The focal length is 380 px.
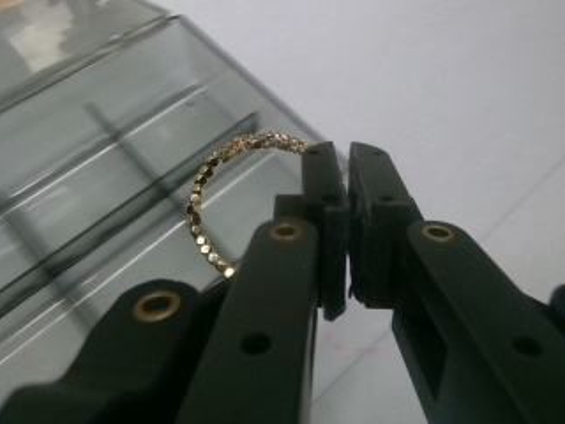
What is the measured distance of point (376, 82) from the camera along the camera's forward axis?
24.1cm

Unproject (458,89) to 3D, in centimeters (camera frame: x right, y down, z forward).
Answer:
(11.4, -8.0, 23.9)

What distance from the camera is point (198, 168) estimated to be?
19.9cm

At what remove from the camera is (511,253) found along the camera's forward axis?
0.627 ft

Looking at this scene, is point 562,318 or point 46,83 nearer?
point 562,318

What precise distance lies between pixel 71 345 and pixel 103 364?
0.140m

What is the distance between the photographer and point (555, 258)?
0.623 feet

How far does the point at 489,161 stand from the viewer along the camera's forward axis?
0.706 ft

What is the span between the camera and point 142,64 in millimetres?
242

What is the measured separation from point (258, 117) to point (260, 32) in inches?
3.32

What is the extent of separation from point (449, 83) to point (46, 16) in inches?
10.33

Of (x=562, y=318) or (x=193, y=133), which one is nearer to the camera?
(x=562, y=318)

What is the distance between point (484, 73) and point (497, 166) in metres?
0.074

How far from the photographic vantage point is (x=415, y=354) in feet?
0.247

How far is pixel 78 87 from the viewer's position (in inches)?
9.20

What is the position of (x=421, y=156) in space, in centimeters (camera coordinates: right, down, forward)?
(8.1, -3.2, 21.7)
